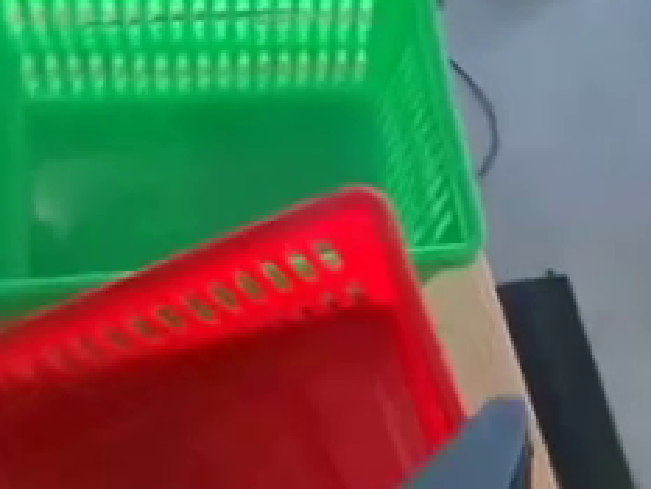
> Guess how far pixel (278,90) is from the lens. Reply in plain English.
The estimated depth of pixel (278,90) from the camera is 377 mm.
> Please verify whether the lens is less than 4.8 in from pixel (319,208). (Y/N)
N
